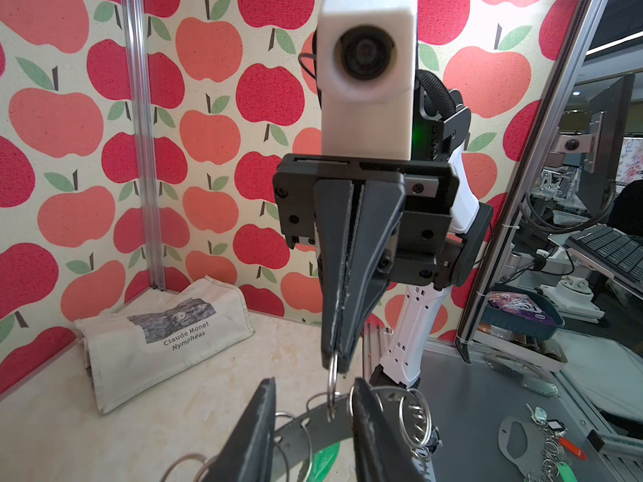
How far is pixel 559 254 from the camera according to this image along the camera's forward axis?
0.73m

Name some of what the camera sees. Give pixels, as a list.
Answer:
- keyring (302, 423)
- wire ring (331, 388)

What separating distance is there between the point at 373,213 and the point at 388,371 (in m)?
0.47

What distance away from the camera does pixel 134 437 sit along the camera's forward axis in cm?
49.1

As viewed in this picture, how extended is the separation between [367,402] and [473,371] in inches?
33.73

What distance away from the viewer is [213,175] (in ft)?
2.62

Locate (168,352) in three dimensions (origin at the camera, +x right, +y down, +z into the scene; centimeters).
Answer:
(-34.4, 23.4, 60.1)

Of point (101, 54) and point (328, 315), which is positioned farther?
point (101, 54)

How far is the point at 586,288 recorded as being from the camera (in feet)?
3.66

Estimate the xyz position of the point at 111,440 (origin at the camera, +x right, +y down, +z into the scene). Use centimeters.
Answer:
(-37.9, 33.6, 48.0)

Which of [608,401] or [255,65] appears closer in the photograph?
[255,65]

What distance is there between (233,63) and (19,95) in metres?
0.44

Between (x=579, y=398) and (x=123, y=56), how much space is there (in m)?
1.48

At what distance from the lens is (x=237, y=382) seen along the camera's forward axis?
24.62 inches

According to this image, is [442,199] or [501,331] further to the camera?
[501,331]

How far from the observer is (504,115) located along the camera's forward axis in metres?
0.65

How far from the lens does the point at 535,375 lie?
0.80 metres

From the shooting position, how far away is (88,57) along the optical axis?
1.981 ft
